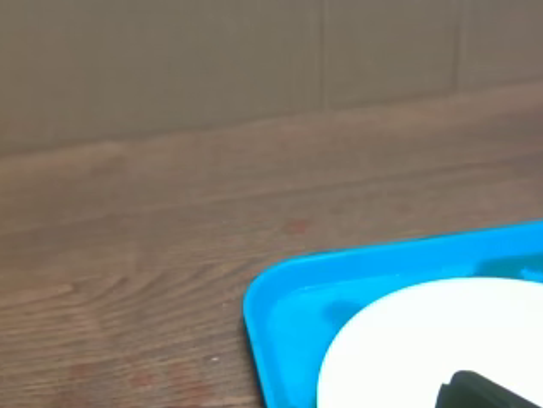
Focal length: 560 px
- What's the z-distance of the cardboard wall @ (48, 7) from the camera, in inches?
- The depth is 21 inches.
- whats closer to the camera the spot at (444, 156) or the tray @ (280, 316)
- The tray @ (280, 316), by the look of it.
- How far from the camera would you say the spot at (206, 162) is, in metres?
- It's 0.54 metres away.
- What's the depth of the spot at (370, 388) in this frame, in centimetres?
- About 28 centimetres.
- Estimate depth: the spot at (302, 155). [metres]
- It's roughly 0.54 metres from the lens.
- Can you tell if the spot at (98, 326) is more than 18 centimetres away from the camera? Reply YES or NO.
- YES
